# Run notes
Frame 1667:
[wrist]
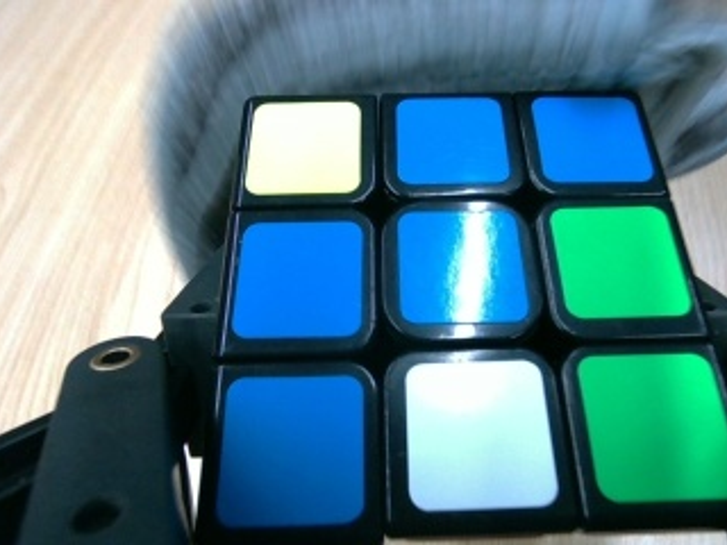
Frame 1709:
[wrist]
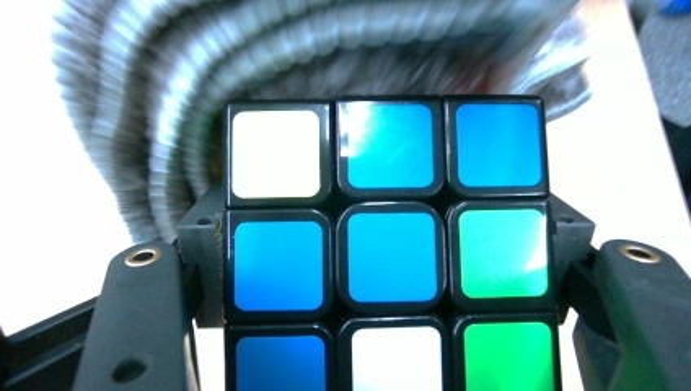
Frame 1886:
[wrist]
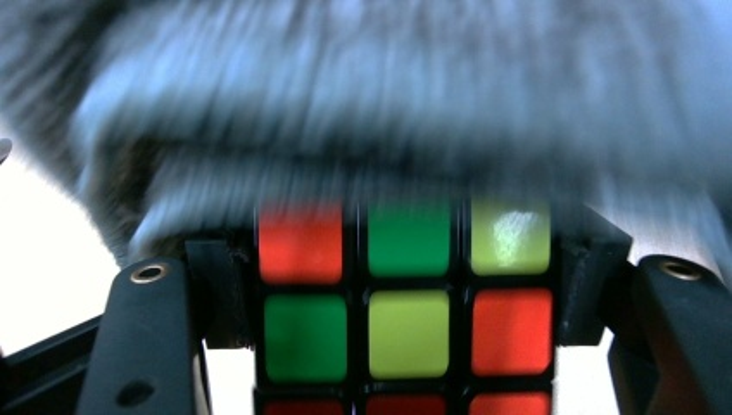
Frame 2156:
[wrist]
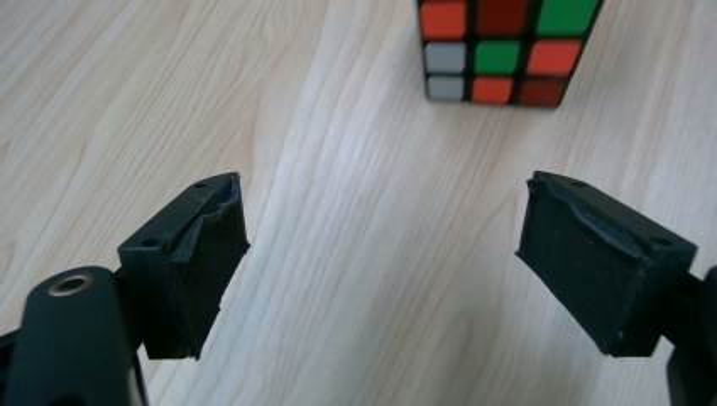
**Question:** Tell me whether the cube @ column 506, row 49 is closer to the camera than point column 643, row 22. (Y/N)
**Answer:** Y.

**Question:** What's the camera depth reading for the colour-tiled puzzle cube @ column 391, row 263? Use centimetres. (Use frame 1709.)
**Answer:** Approximately 7.2 centimetres.

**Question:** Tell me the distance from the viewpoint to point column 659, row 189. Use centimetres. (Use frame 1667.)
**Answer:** Approximately 7.4 centimetres.

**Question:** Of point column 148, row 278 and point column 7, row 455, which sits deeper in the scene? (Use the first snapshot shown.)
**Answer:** Point column 148, row 278.

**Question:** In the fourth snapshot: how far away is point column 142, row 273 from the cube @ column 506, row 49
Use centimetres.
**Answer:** Approximately 13.3 centimetres.

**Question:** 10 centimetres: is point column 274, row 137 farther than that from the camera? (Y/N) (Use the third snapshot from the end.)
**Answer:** N.

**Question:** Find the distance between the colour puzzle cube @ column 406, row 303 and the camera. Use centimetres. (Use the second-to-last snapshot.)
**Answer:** Approximately 7.6 centimetres.

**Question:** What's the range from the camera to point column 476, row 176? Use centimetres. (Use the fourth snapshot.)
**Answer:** Approximately 15.0 centimetres.

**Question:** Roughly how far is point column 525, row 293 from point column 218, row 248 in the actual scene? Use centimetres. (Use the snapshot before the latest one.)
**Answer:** Approximately 6.1 centimetres.

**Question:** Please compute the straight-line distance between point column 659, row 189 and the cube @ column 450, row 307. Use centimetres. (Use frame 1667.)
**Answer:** Approximately 3.9 centimetres.

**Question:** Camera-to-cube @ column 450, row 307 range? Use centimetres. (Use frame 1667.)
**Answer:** Approximately 6.9 centimetres.

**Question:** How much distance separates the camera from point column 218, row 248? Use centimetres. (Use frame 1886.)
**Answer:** Approximately 7.2 centimetres.

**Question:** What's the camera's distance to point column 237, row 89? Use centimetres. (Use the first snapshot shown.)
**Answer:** Approximately 10.3 centimetres.

